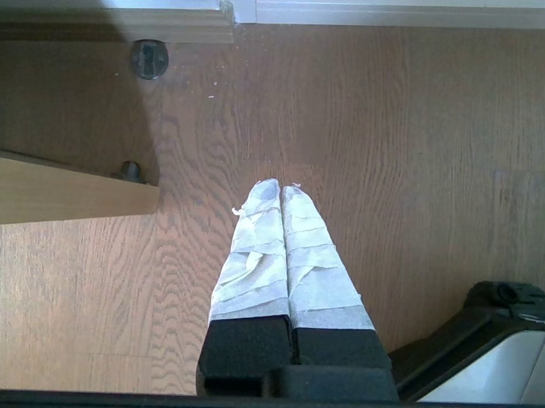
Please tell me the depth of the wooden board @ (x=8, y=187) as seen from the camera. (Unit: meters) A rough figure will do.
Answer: 0.23 meters
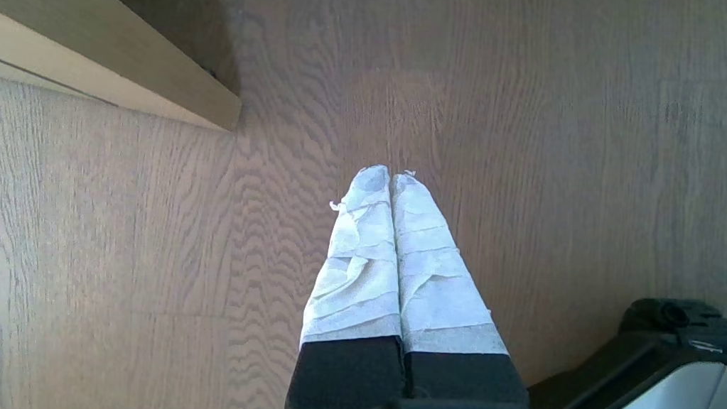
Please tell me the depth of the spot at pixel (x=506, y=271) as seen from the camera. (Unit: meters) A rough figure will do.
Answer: 0.60 meters
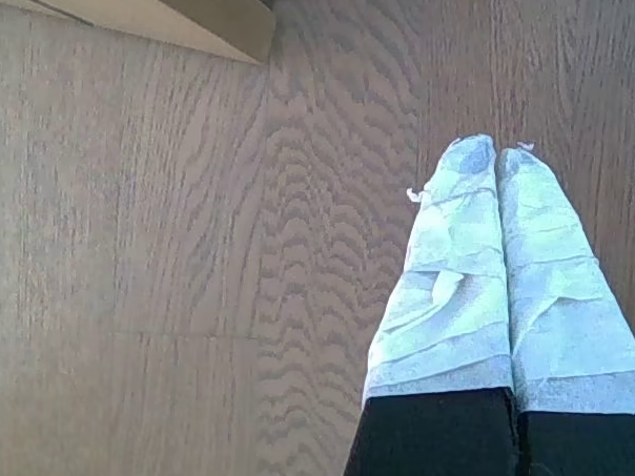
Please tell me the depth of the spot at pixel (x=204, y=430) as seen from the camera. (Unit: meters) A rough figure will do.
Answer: 0.63 meters
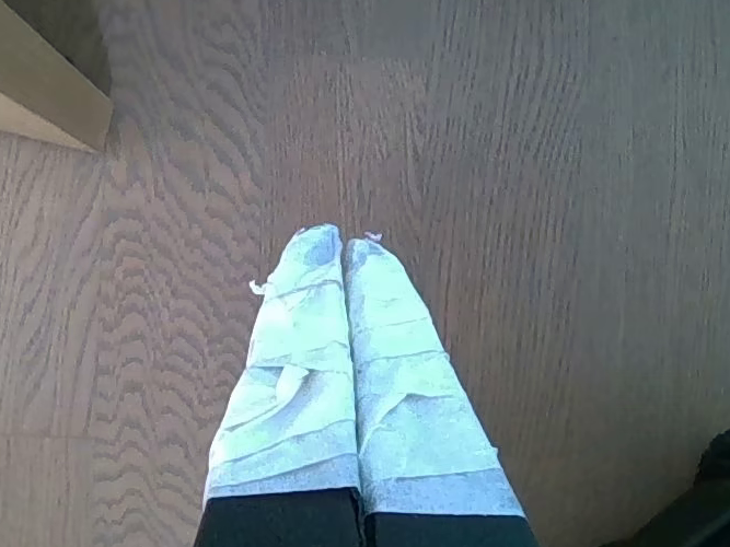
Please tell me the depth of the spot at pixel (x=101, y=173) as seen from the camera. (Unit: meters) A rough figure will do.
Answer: 0.57 meters
